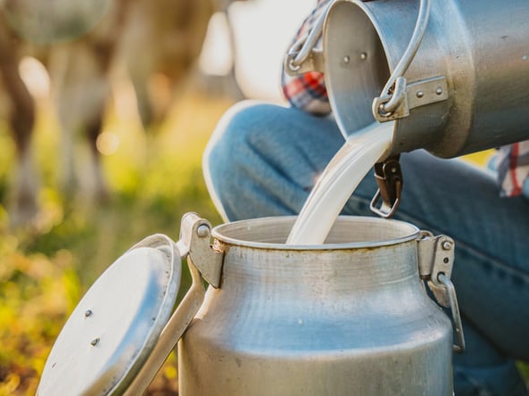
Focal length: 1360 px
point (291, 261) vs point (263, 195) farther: point (263, 195)
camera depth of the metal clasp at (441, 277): 1184 millimetres
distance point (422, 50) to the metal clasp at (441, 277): 198 millimetres
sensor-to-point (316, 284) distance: 1124 millimetres
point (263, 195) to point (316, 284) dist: 335 millimetres
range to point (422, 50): 1153 millimetres
